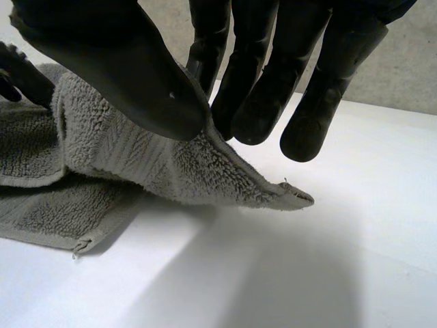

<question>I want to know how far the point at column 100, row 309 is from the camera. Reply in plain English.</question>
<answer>The camera is separated from the point at column 100, row 309 by 127 millimetres.</answer>
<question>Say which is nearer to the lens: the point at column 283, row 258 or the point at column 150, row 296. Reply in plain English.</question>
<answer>Of the two, the point at column 283, row 258 and the point at column 150, row 296, the one nearest the camera is the point at column 150, row 296.</answer>
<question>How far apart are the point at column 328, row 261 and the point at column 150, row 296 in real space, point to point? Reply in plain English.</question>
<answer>The segment joining the point at column 328, row 261 and the point at column 150, row 296 has a length of 104 millimetres.</answer>
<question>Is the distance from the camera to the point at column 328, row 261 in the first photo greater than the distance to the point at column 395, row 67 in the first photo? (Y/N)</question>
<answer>N</answer>
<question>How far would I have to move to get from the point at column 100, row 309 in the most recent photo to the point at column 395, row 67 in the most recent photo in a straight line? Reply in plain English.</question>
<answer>The point at column 100, row 309 in the most recent photo and the point at column 395, row 67 in the most recent photo sit about 679 millimetres from each other.</answer>
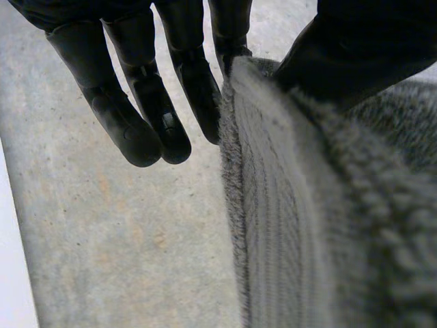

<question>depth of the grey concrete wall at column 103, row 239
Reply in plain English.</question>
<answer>The estimated depth of the grey concrete wall at column 103, row 239 from the camera is 676 millimetres.</answer>
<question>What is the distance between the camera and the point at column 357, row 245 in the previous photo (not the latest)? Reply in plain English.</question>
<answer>The point at column 357, row 245 in the previous photo (not the latest) sits 173 millimetres from the camera.</answer>
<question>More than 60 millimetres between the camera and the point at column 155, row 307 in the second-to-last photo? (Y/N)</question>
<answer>Y</answer>
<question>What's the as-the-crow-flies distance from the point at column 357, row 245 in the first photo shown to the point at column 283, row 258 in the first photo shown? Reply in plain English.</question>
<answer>Between the point at column 357, row 245 in the first photo shown and the point at column 283, row 258 in the first photo shown, the distance is 53 millimetres.</answer>
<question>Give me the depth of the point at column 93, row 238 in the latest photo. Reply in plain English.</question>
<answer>The distance between the camera and the point at column 93, row 238 in the latest photo comes out to 675 millimetres.</answer>
